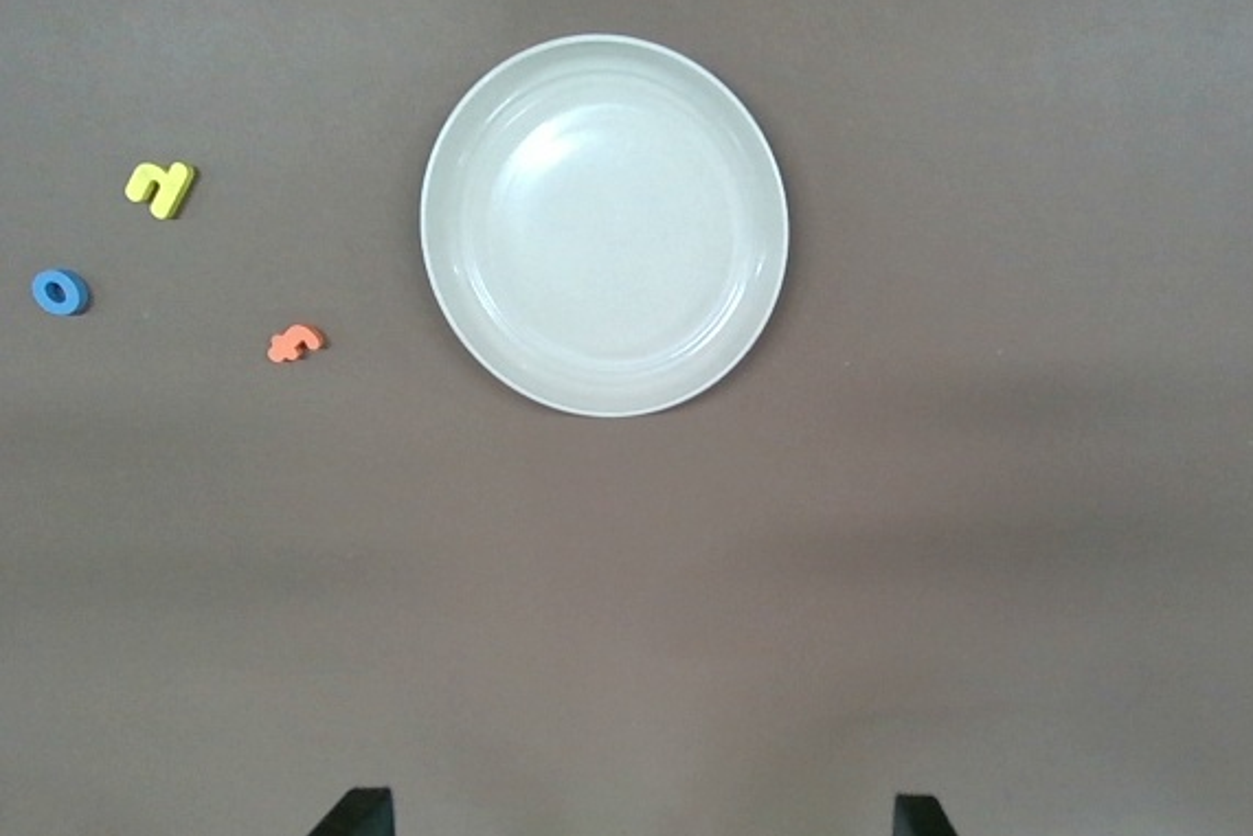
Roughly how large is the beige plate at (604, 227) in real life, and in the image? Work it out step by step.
True size: about 19.9 cm
Edge pixels: (604, 36), (604, 418)
Apparent size = 418 - 36 = 382 px
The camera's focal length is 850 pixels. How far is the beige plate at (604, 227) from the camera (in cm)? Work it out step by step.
Distance = focal length * true size / apparent size = 850 * 19.9 / 382 = 44.3 cm
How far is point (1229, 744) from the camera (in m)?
0.618
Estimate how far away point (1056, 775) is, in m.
0.623
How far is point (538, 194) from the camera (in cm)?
46.8
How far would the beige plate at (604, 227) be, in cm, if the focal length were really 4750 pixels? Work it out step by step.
Distance = focal length * true size / apparent size = 4750 * 19.9 / 382 = 247.4 cm
